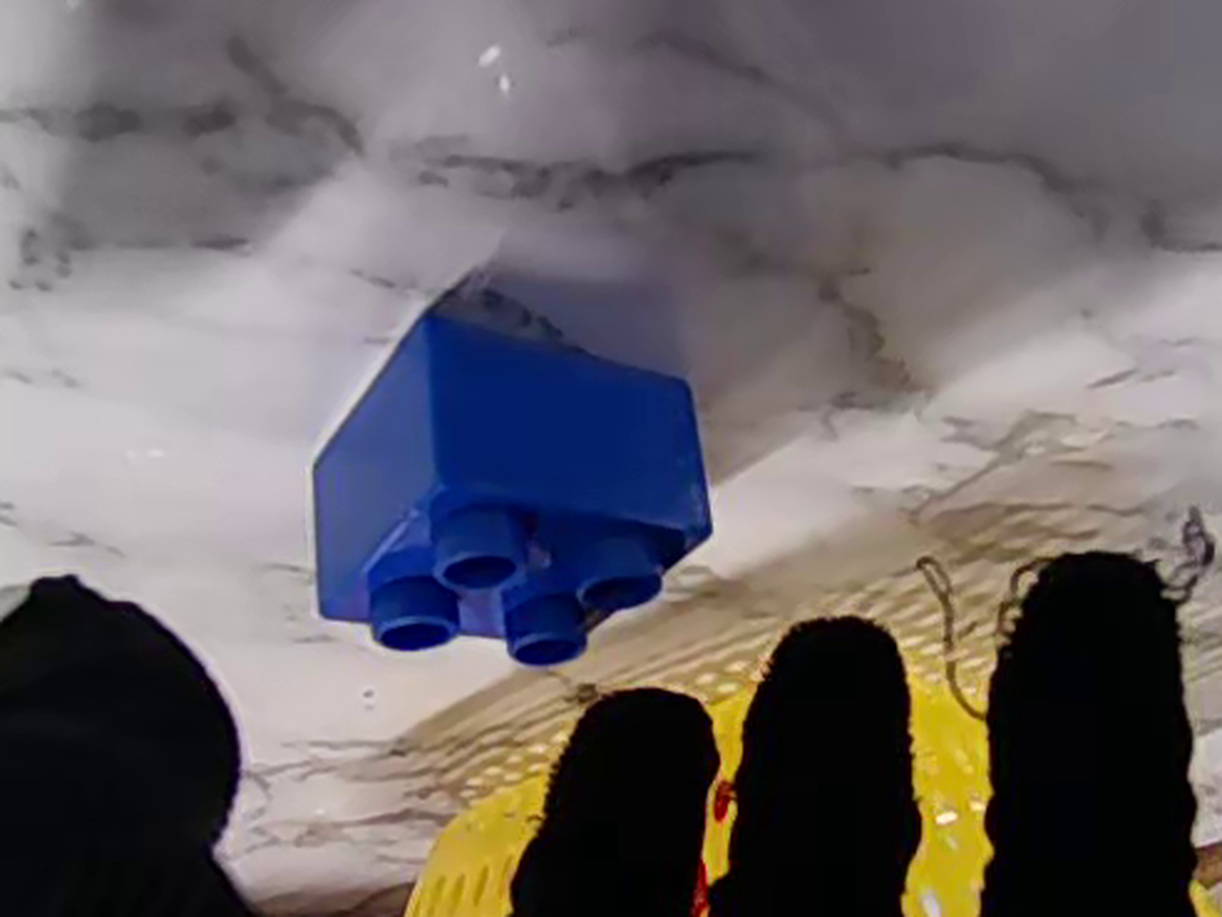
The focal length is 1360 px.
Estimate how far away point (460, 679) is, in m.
0.219
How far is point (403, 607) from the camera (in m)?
0.139
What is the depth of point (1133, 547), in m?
0.212
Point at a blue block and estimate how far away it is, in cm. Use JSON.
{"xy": [510, 470], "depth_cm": 12.9}
